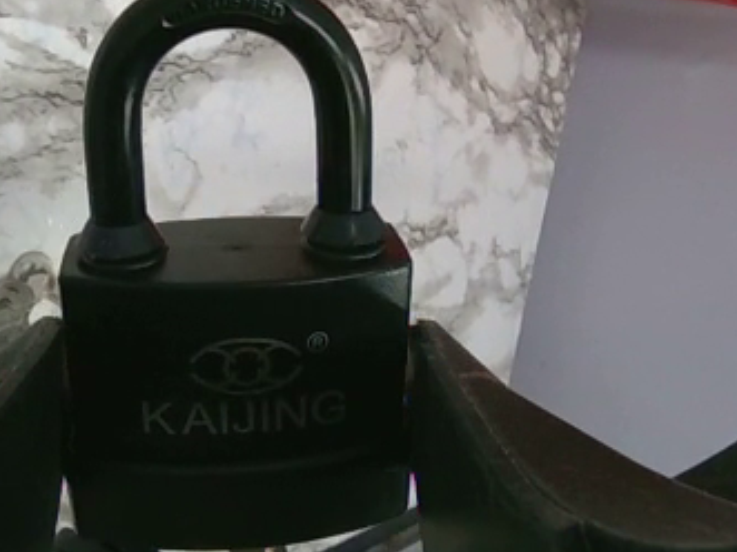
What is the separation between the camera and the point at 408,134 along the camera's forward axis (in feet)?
1.712

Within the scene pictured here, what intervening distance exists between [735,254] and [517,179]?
180mm

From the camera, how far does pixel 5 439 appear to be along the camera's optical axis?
0.101 metres

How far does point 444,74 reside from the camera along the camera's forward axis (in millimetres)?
541

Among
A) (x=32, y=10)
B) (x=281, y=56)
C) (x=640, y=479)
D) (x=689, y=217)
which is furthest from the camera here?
(x=689, y=217)

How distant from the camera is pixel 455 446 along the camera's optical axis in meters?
0.105

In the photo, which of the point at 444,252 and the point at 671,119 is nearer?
the point at 444,252

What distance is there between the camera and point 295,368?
5.04 inches

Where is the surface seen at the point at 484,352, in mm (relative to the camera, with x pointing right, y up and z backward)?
(89, -59, -697)

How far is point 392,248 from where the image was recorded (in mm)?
134

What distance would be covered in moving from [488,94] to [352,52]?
49.6cm

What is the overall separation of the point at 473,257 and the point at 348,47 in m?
0.528

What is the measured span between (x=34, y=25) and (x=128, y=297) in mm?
208

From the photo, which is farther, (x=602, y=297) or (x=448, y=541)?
(x=602, y=297)

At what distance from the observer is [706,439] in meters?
0.715

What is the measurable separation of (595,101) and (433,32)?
0.903 feet

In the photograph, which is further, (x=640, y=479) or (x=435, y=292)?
(x=435, y=292)

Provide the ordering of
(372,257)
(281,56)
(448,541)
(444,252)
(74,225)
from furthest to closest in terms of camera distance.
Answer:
1. (444,252)
2. (281,56)
3. (74,225)
4. (372,257)
5. (448,541)

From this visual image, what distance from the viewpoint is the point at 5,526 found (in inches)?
4.00

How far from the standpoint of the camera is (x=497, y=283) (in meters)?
0.686

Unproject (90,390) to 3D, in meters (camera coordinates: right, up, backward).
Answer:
(-0.041, -0.017, -0.126)

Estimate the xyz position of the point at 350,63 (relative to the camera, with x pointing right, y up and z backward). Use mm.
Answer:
(-3, 29, -118)
